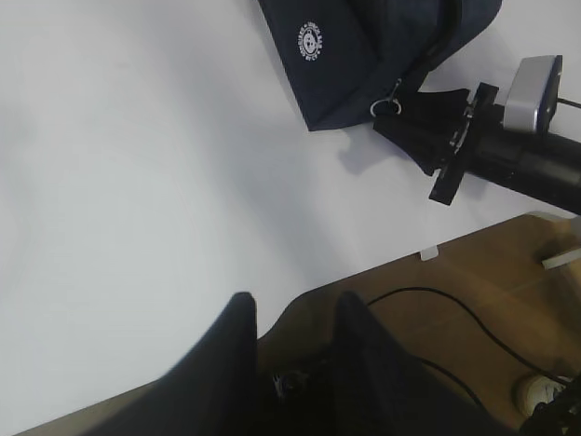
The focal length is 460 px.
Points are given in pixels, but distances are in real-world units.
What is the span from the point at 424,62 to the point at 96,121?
0.320 m

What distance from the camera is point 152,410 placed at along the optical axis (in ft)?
0.227

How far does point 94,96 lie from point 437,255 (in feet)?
3.597

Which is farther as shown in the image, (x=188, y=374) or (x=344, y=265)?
(x=344, y=265)

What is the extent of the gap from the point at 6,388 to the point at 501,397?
1.262 meters

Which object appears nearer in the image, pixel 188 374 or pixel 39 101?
pixel 188 374

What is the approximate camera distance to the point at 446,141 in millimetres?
388

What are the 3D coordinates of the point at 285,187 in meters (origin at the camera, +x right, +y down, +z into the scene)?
(-0.006, -0.033, 0.495)

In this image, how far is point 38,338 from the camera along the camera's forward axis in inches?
15.86

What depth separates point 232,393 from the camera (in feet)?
0.259

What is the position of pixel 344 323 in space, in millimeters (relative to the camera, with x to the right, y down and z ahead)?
(12, 23, 102)

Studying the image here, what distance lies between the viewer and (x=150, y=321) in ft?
1.411

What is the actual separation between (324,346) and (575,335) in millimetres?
781

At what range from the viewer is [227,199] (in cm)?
47.6

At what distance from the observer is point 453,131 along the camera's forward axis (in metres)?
0.387

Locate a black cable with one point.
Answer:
(481, 325)

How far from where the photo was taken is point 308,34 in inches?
17.55

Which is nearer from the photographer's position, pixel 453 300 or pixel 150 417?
pixel 150 417
